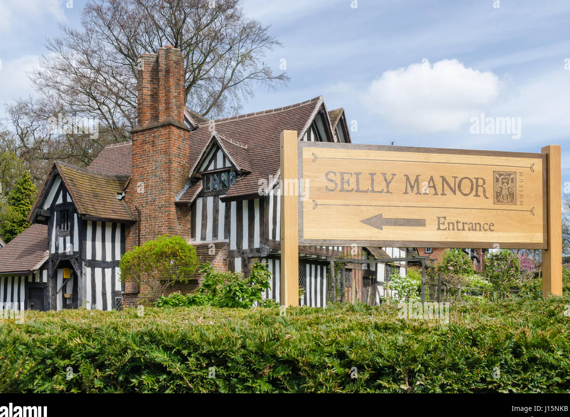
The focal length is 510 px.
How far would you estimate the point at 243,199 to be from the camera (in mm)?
15146

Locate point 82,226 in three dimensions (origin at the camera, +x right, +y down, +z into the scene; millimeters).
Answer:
(-6784, 604, 17072)

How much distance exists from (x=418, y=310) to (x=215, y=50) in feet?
85.4

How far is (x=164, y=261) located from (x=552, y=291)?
11.5 m

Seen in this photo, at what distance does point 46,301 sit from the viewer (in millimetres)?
18260

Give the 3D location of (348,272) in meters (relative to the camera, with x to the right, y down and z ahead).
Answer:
(2.44, 2.47, 19.69)

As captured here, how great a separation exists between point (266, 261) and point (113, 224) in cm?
601

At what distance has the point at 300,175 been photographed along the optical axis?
4759 mm

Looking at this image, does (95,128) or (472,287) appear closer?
(472,287)

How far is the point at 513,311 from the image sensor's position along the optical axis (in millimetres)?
4397

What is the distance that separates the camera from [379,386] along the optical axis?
310 centimetres

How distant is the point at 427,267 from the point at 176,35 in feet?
62.1

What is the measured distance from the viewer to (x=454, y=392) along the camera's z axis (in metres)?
3.08

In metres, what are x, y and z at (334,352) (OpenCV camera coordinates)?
(0.31, 0.89, 3.14)

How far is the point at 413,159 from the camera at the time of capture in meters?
5.06

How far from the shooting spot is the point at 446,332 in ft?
11.0

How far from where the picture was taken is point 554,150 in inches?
212

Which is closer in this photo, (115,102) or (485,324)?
(485,324)

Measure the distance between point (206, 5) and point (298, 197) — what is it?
25.4m
